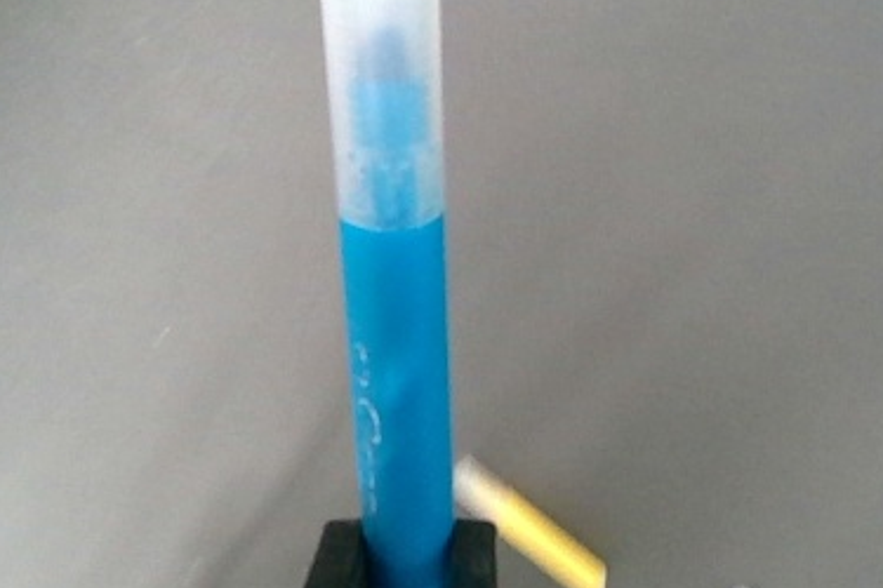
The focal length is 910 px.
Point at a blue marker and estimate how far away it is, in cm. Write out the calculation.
Position in the image: (392, 408)
Edges: (346, 345), (447, 342)
Size in pixels = √((447 - 346)² + (345 - 342)²) = 101 px
Actual size ≈ 1.5 cm
Depth = focal length × actual size / size in pixels = 910 × 1.5 / 101 = 13.5 cm
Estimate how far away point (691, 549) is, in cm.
57.3
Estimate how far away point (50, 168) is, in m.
0.445
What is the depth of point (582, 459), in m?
0.535
